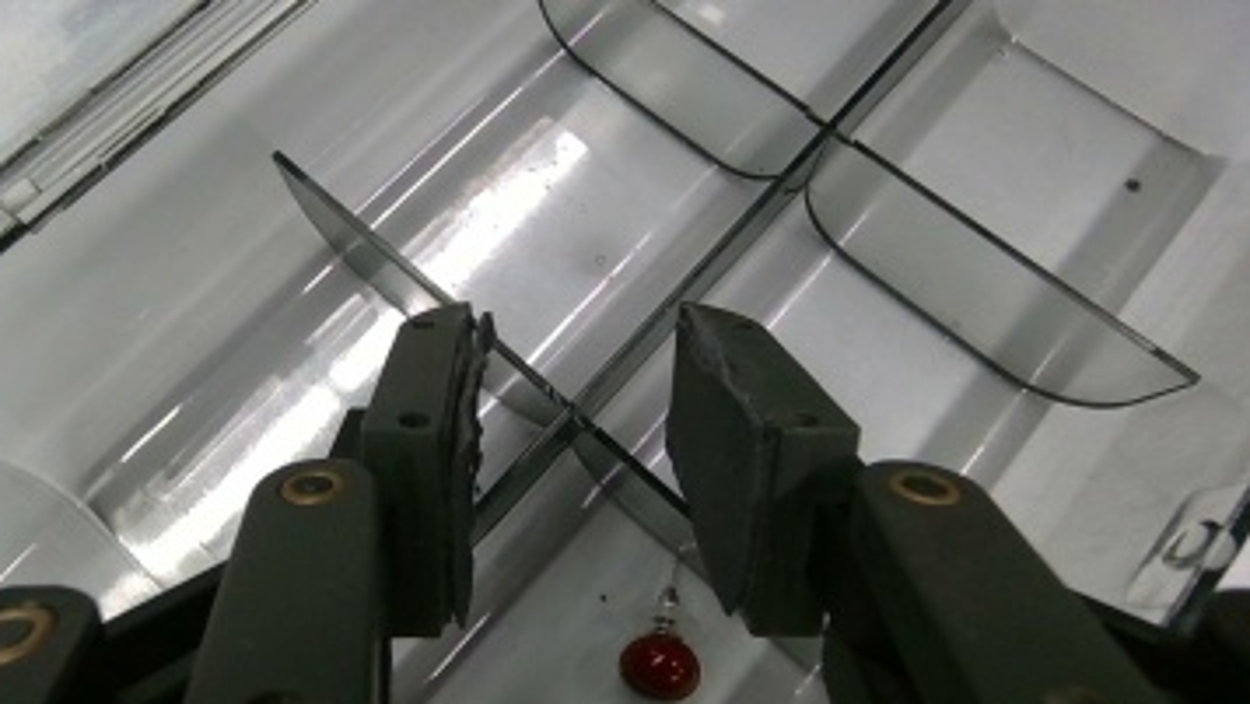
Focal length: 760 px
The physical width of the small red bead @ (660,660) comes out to 0.4 inches.
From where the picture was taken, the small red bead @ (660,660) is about 4.1 inches away.
